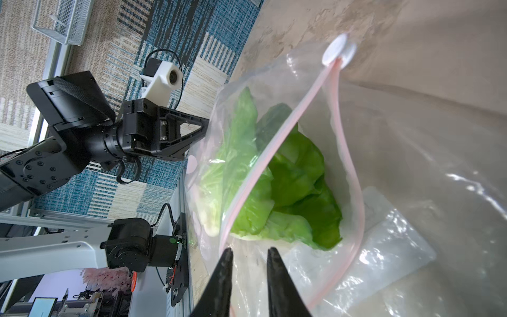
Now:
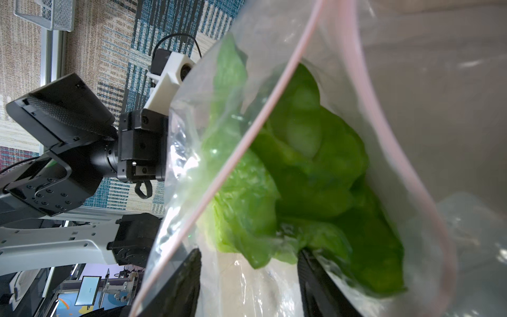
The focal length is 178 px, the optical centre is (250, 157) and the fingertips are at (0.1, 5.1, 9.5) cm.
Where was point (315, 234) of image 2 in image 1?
[291, 221]
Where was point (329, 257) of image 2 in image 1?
[299, 232]
